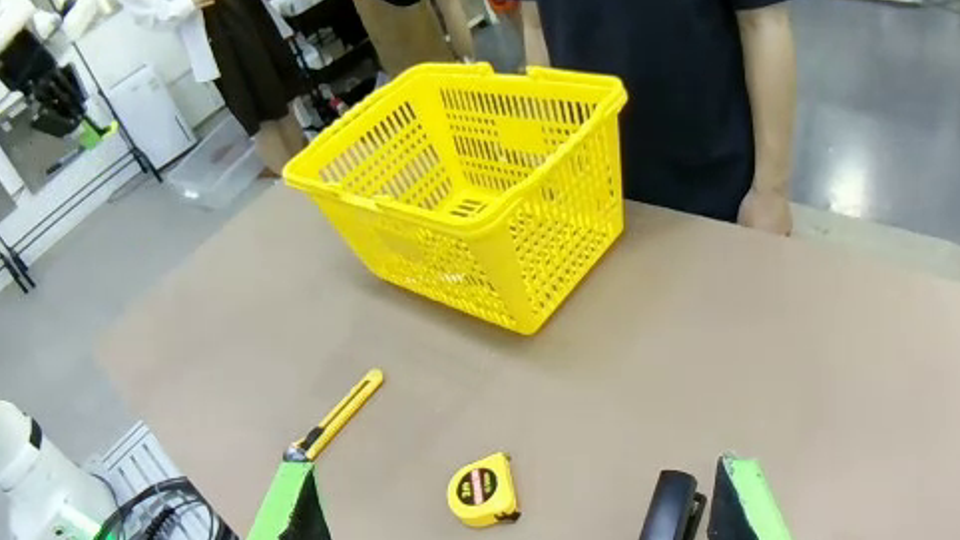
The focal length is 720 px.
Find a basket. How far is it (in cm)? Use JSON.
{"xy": [467, 178], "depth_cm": 99.5}
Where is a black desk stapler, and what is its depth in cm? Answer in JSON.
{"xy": [676, 507], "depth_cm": 51.0}
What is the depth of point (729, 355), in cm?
66.1
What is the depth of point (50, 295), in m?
3.21
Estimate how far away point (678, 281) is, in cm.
75.4
